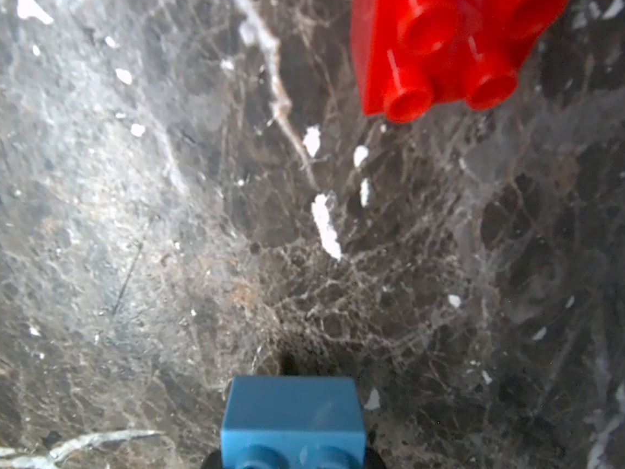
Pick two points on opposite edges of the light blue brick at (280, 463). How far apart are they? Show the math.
Physical span ≈ 3.1 cm
Edge pixels: (223, 462), (362, 465)
Apparent span = √((362 - 223)² + (465 - 462)²) = 139 px
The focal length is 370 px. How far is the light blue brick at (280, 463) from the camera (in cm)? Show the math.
Depth = focal length × physical span / apparent span = 370 × 3.1 / 139 = 8.3 cm
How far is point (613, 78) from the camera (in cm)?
9.0
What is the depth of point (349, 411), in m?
0.09
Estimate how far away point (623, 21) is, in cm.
8.6
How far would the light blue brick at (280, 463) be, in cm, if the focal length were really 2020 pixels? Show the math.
Depth = focal length × physical span / apparent span = 2020 × 3.1 / 139 = 45.1 cm
